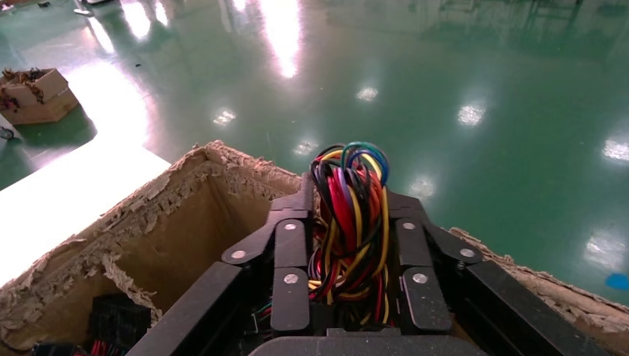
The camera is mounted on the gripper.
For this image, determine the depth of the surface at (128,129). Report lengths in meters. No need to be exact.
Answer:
2.09 m
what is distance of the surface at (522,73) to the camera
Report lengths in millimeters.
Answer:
1940 mm
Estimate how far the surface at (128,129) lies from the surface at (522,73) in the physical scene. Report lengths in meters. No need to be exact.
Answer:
2.44 m
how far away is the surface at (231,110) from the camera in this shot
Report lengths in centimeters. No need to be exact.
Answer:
209 cm
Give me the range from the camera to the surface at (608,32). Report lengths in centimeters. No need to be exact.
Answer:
214 cm
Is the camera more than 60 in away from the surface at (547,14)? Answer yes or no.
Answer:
Yes
